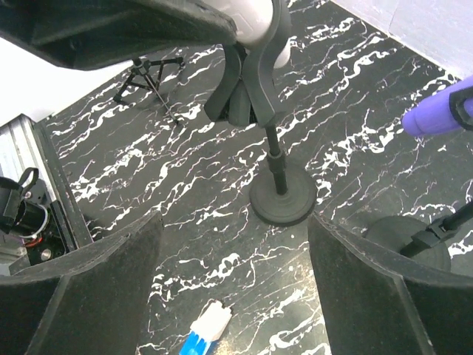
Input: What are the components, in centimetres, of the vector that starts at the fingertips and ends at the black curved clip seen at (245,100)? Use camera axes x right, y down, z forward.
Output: (0.7, -7.4, 4.7)
